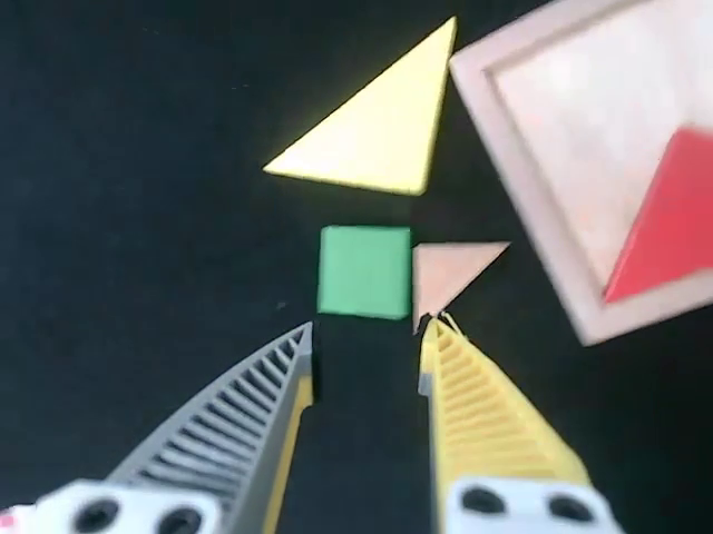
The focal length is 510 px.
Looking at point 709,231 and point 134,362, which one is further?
point 134,362

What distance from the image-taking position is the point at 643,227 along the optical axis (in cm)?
18.0

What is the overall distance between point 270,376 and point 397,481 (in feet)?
0.414

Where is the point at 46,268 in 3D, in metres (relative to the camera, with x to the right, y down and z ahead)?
(-0.152, 0.004, 0.259)

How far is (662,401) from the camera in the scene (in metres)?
0.181

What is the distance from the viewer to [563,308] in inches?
7.48

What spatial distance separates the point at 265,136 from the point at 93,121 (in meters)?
0.093

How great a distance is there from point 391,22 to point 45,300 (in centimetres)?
21.5

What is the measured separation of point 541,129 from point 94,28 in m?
0.214

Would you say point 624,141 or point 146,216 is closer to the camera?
point 624,141

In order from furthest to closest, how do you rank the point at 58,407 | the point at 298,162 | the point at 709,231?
1. the point at 58,407
2. the point at 298,162
3. the point at 709,231

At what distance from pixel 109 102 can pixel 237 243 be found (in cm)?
9.6

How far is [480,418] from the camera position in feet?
0.314

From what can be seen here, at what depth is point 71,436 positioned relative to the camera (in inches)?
10.13

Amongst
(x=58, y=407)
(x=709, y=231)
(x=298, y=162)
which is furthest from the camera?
(x=58, y=407)

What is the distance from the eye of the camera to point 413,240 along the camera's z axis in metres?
0.204

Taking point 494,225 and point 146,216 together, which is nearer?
point 494,225

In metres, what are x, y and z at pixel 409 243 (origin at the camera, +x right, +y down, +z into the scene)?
(0.026, -0.007, 0.201)

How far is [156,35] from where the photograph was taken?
9.36 inches

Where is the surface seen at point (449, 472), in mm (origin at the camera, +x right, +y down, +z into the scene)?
(17, 34, 82)

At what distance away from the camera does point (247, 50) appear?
0.224m

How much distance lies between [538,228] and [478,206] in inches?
0.93

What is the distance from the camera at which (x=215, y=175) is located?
230 millimetres
